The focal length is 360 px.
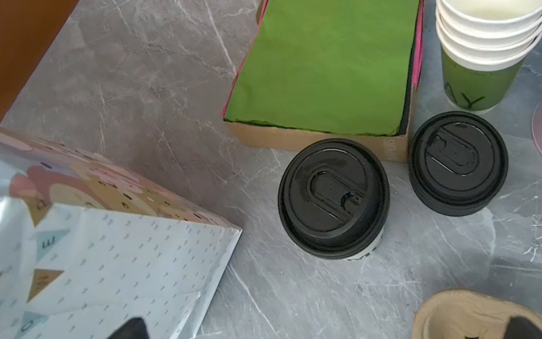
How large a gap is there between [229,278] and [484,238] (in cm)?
26.5

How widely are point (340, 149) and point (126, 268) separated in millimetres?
168

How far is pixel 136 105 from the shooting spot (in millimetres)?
561

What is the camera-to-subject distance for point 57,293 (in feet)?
0.73

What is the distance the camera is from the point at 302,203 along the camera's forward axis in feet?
0.91

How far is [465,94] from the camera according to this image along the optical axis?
1.098ft

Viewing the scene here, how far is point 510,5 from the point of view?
11.01 inches

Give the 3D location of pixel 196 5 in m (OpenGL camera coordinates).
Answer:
(-0.120, 0.256, -0.600)

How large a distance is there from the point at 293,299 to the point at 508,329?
0.986 ft

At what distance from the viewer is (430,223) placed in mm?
349

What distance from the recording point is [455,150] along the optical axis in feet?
1.02

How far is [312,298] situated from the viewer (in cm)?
37.0

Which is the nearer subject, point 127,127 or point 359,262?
point 359,262

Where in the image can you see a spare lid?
[457,165]

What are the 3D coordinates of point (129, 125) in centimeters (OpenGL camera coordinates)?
(-19.7, 6.2, -55.0)

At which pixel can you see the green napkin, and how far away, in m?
(323, 58), 0.414 m

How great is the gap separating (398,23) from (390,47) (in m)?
0.03

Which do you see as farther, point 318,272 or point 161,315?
point 318,272

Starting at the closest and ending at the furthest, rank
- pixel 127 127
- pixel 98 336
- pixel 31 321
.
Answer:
1. pixel 31 321
2. pixel 98 336
3. pixel 127 127
